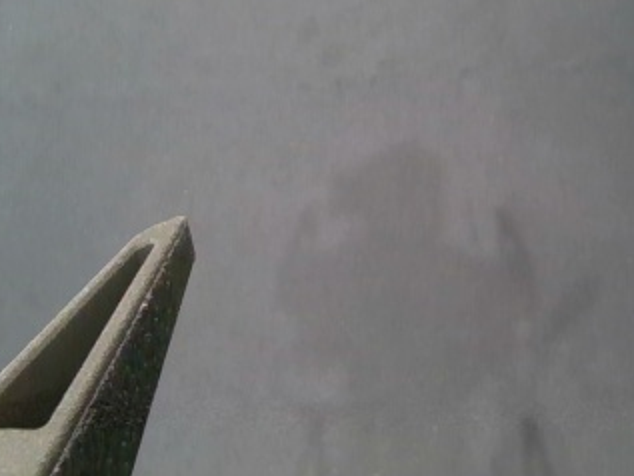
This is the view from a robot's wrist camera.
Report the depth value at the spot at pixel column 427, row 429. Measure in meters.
About 0.314 meters

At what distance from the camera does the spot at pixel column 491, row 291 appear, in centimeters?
About 33.2 centimeters

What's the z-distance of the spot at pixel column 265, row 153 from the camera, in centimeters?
About 37.8 centimeters

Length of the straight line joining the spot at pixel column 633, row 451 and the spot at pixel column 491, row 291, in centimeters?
About 10.4 centimeters

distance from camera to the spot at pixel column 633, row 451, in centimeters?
About 29.5 centimeters

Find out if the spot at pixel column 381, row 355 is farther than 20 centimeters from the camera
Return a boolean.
True

